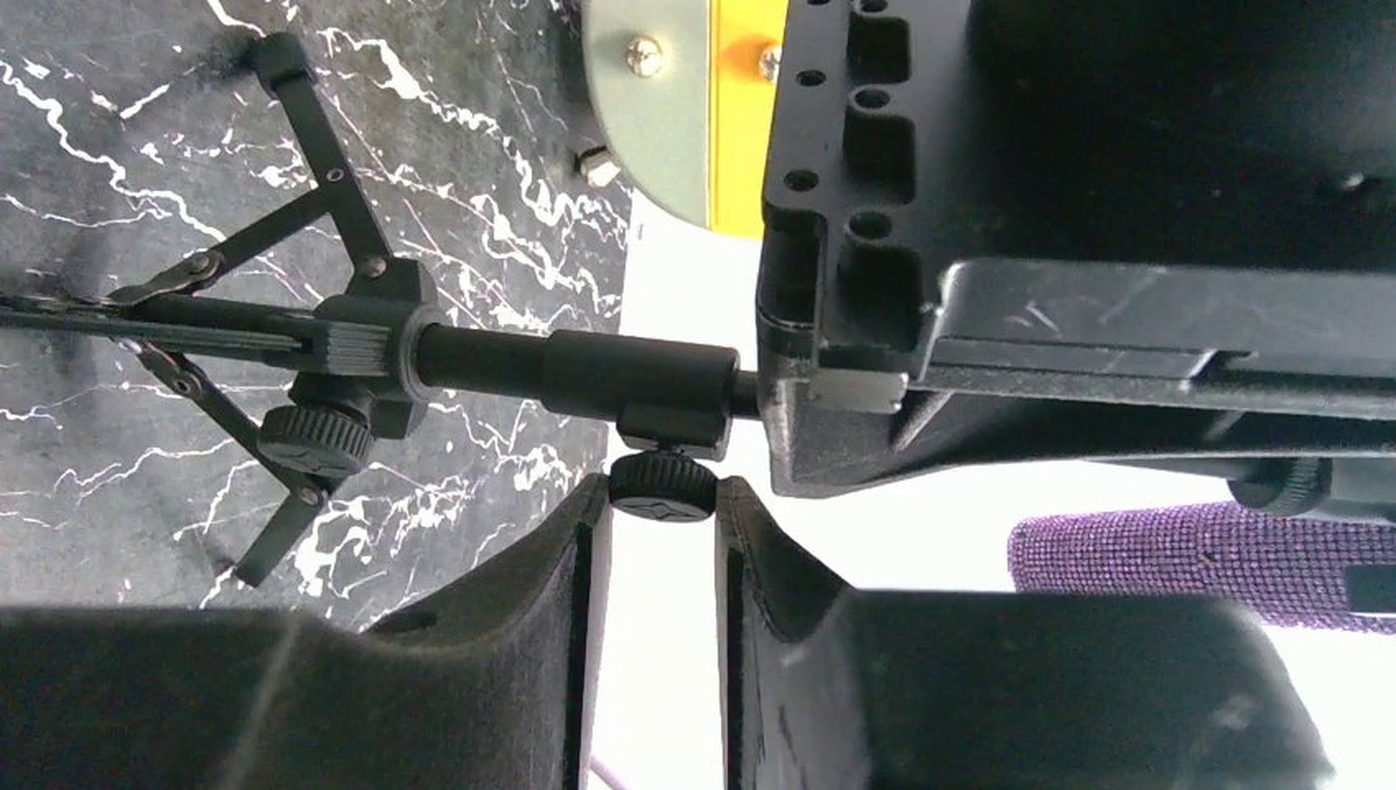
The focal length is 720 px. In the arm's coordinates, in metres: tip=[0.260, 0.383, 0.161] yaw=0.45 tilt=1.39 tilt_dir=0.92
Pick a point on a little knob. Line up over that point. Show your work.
Little knob: at (662, 486)
Where the gripper would land: (80, 430)
Offset right in the image: about -0.010 m (as if seen from straight overhead; perspective puts the point's pixel right of the landing spot)
Offset up in the image: about 0.006 m (as if seen from straight overhead; perspective puts the point's pixel below the landing spot)
Image right, in the arm's axes = (cos(yaw), sin(yaw)) = (cos(0.45), sin(0.45)) = (0.900, 0.435)
Image up, in the arm's axes = (-sin(yaw), cos(yaw)) = (-0.435, 0.900)
Move = offset right * image right + offset up * image up = -0.010 * (0.900, 0.435) + 0.006 * (-0.435, 0.900) = (-0.012, 0.001) m
New position = tip + move = (0.260, 0.383) + (-0.012, 0.001) = (0.248, 0.384) m
Length of the move = sqrt((-0.012)^2 + 0.001^2) = 0.012 m
Lined up already (within 0.02 m)? 0.012 < 0.02, so yes
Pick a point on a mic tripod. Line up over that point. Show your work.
Mic tripod: at (494, 366)
Where the gripper would land: (80, 430)
Offset right in the image: about 0.001 m
Offset up in the image: about 0.024 m
Image right, in the arm's axes = (cos(yaw), sin(yaw)) = (cos(0.45), sin(0.45)) = (0.900, 0.435)
Image up, in the arm's axes = (-sin(yaw), cos(yaw)) = (-0.435, 0.900)
Move = offset right * image right + offset up * image up = 0.001 * (0.900, 0.435) + 0.024 * (-0.435, 0.900) = (-0.010, 0.022) m
New position = tip + move = (0.260, 0.383) + (-0.010, 0.022) = (0.250, 0.405) m
Length of the move = sqrt((-0.010)^2 + 0.022^2) = 0.024 m
Lined up already (within 0.02 m)? 0.024 >= 0.02, so no
